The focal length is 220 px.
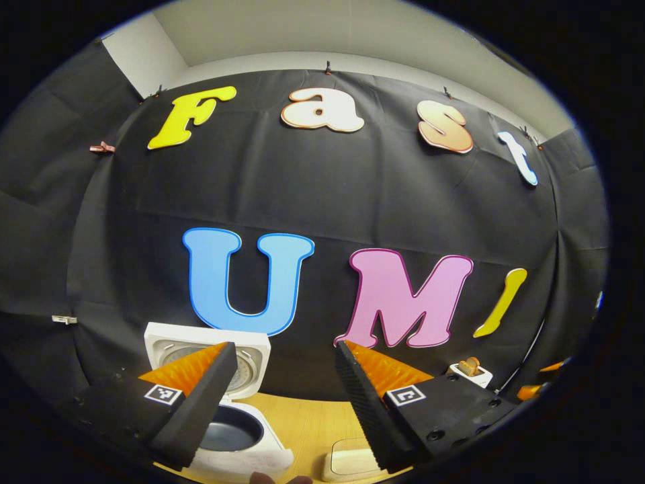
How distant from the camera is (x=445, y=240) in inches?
19.24

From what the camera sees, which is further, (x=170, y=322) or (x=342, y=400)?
(x=342, y=400)

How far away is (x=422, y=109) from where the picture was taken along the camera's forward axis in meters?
0.51

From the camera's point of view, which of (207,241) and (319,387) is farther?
(319,387)

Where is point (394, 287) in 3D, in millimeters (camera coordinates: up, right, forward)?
(-120, 174, 485)

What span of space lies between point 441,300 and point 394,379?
0.50 meters

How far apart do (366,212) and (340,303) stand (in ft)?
0.81

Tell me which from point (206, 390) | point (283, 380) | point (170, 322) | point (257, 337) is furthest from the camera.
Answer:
point (283, 380)

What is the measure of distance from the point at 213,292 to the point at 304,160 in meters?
0.44

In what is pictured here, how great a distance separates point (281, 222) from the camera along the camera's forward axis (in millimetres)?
487

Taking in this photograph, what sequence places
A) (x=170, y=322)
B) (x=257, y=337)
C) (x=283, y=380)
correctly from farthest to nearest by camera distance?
(x=283, y=380) → (x=170, y=322) → (x=257, y=337)

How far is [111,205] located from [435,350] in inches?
46.66

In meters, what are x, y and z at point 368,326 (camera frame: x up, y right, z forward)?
(-0.235, 0.122, 0.491)

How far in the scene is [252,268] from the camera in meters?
0.48

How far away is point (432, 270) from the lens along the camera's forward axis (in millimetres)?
486

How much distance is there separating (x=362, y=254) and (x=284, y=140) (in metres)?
0.39

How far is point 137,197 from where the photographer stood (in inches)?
18.35

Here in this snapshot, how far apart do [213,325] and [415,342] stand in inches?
21.61

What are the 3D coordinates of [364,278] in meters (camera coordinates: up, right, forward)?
(-0.095, 0.099, 0.484)

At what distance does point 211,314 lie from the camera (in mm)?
468

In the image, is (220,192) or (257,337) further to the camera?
(220,192)

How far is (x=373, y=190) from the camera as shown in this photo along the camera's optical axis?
498 millimetres

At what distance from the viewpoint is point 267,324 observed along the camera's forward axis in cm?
47.8
